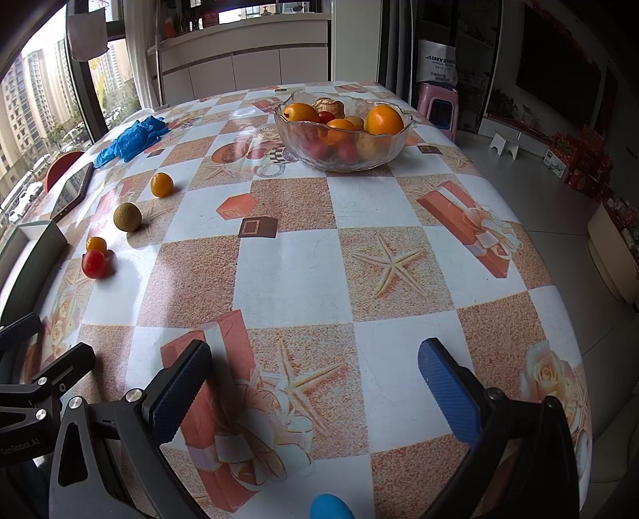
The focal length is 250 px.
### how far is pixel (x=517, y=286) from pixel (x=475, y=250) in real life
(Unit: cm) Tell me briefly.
Looks like 4.1 cm.

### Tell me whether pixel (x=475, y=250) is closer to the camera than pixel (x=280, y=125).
Yes.

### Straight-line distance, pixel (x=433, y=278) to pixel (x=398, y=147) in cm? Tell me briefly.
I get 11.7 cm.

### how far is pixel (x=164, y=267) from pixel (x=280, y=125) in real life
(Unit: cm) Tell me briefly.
About 14.4 cm, straight-line.

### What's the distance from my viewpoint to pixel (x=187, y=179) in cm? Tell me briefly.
Close to 20.7 cm.

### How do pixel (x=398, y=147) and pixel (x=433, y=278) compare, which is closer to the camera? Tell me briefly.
Pretty sure it's pixel (x=433, y=278).

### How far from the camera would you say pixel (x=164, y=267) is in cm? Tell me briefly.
Roughly 14.3 cm from the viewpoint.

